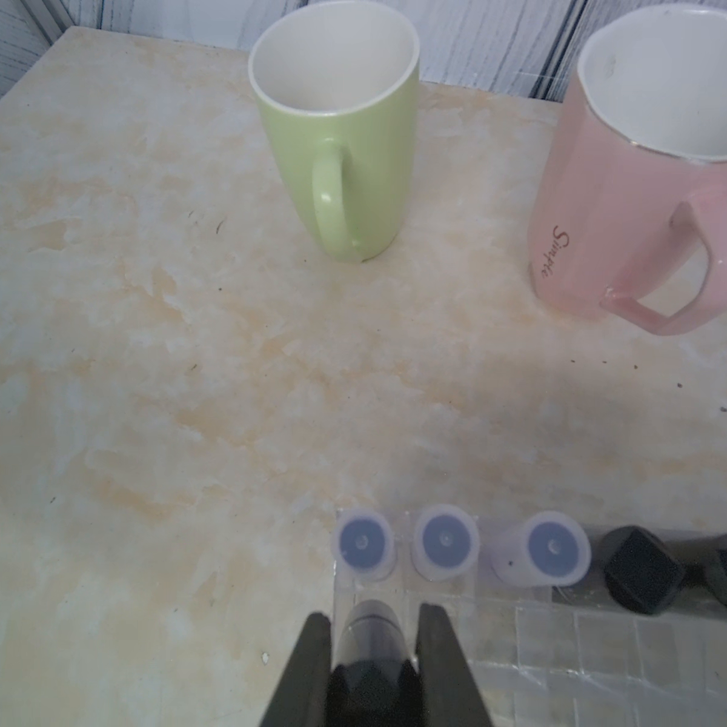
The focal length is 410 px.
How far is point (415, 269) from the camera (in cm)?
26.5
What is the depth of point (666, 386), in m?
0.222
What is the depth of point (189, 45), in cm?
38.2
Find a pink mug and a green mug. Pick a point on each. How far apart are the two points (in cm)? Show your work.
Pink mug: at (692, 97), depth ≈ 17.9 cm
Green mug: at (336, 56), depth ≈ 21.1 cm
Offset in the image plane ≈ 16.4 cm
Depth offset = 21.1 − 17.9 = 3.2 cm
Straight-line distance = √(offset in the image plane² + depth offset²) = √(16.4² + 3.2²) = 16.7 cm
